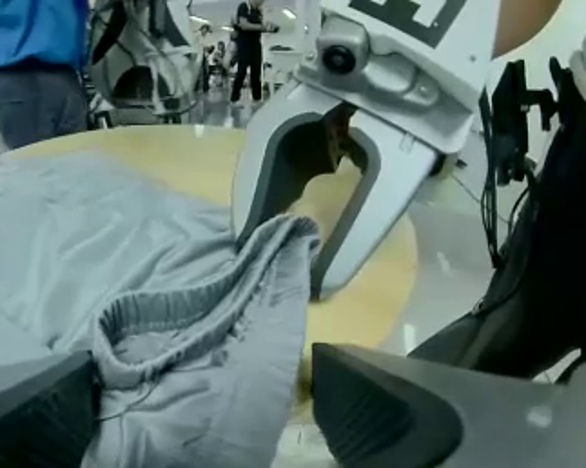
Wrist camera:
Q1. What distance is pixel (381, 118) from the camera at? I need it in centimeters. Number only.
A1. 13.7

Q2. Estimate depth: pixel (323, 136). I need it in centimeters. Number only.
A2. 17.0

Q3. What's the as-the-crow-flies distance from pixel (381, 118) to pixel (323, 136)? I need it in centimeters. Number only.
A3. 4.2

